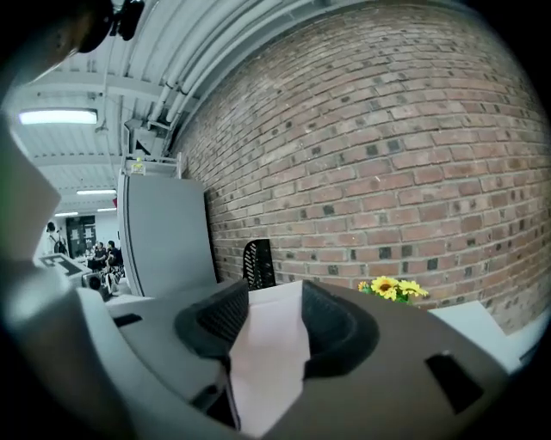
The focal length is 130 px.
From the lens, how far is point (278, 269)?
0.615 m

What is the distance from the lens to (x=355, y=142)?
0.378m

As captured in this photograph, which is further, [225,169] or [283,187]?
[225,169]

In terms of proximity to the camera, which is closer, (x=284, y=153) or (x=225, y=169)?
(x=284, y=153)

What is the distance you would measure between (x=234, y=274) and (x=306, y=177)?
2.485 ft

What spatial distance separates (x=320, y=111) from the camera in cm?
42.8

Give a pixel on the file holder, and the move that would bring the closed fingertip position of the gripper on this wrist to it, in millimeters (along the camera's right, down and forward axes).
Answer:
[259, 262], offset (-70, 168, 523)

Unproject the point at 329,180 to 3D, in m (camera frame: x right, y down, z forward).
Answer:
(0.201, -0.144, 0.450)

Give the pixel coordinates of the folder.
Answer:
(271, 345)

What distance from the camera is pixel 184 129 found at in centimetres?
129.7

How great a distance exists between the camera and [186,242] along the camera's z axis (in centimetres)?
72.0

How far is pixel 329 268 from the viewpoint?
0.474 m

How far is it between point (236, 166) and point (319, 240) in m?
0.621

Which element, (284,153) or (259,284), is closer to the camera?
(284,153)

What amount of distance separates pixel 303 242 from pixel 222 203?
600mm

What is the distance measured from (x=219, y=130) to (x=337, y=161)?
87.8cm

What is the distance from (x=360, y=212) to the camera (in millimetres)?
400

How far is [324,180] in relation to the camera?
46.1cm

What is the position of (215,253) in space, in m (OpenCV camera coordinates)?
(-0.466, 0.271, 0.950)
